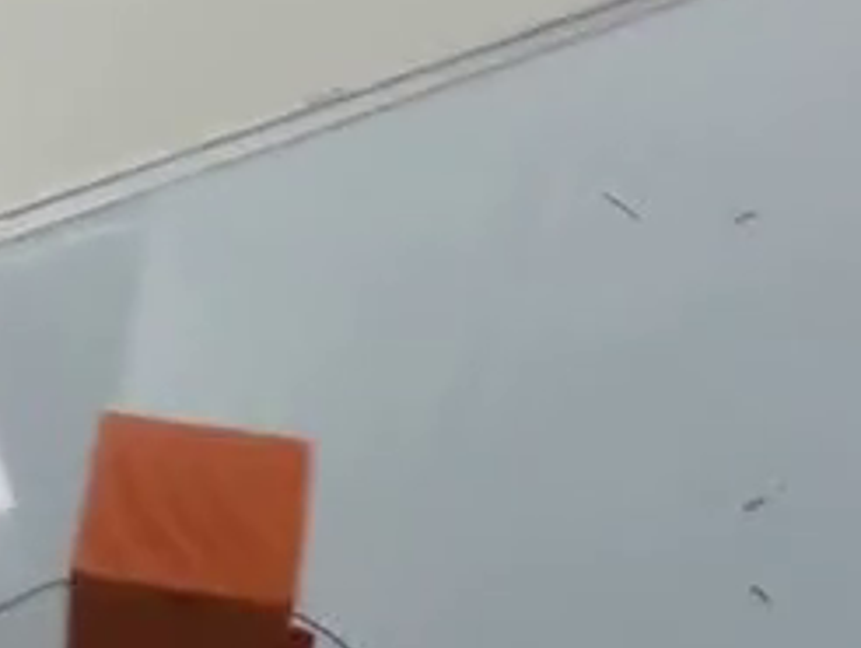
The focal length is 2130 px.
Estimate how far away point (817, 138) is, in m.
0.76
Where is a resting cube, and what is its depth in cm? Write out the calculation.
Pixel: (194, 509)
Opposite edges: (76, 565), (294, 596)
Span in pixels = sqrt((294 - 76)^2 + (596 - 565)^2) = 220 px
Physical span: about 4.7 cm
Distance from the camera = focal length * physical span / span in pixels = 2130 * 4.7 / 220 = 45.5 cm
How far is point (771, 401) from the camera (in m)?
0.67
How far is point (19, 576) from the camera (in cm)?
58.3
